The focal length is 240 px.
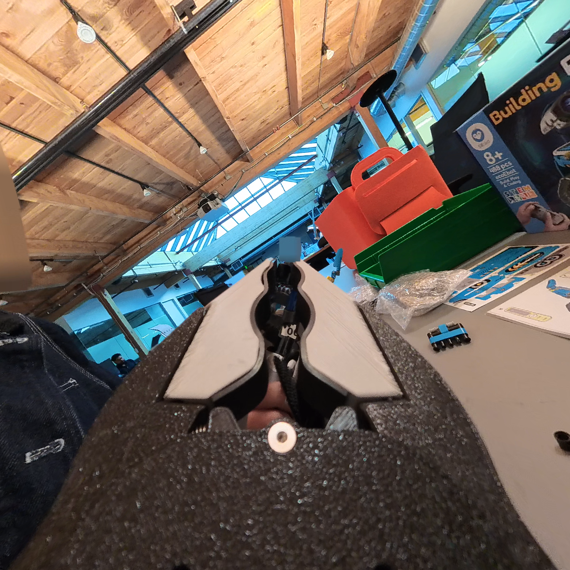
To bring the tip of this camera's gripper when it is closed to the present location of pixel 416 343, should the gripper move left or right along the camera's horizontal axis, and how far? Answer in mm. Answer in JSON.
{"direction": "right", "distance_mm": 179}

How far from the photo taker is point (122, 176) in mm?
3807

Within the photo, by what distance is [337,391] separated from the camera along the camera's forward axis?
0.065 meters

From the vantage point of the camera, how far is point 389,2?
3.486 meters

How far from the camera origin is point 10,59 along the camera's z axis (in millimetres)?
1862

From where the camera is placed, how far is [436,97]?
4820mm

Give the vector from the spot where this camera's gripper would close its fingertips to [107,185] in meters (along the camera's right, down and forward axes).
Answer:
(-2.828, -1.559, 3.649)

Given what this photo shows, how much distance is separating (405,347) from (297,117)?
5.804 m

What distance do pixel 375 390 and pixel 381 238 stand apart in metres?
0.694

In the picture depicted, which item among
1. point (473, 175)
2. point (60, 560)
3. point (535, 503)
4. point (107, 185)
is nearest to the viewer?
point (60, 560)

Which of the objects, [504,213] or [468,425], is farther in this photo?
[504,213]

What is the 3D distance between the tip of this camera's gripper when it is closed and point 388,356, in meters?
0.093

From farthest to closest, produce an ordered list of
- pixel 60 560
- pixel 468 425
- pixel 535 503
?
pixel 535 503 > pixel 468 425 > pixel 60 560

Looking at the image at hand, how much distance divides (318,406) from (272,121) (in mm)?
5729

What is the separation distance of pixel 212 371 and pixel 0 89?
3.597 meters

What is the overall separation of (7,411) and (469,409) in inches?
14.91

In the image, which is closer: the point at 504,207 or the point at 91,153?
the point at 504,207

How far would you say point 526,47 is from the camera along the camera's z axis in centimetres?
321.5

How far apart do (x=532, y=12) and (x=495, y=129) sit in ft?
16.989

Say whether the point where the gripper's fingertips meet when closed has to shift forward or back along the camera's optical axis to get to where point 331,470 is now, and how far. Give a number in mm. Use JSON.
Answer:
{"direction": "back", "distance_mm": 106}

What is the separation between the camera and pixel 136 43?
7.602 feet

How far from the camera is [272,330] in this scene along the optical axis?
22.0 centimetres

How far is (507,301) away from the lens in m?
0.290

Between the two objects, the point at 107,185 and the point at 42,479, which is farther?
the point at 107,185

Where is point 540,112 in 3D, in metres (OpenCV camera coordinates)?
(0.314, -0.213, 0.294)

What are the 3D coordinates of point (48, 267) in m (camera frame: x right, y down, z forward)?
(-4.405, -0.323, 4.450)

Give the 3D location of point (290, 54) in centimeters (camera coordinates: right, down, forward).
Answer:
(8.1, -322.2, 334.7)
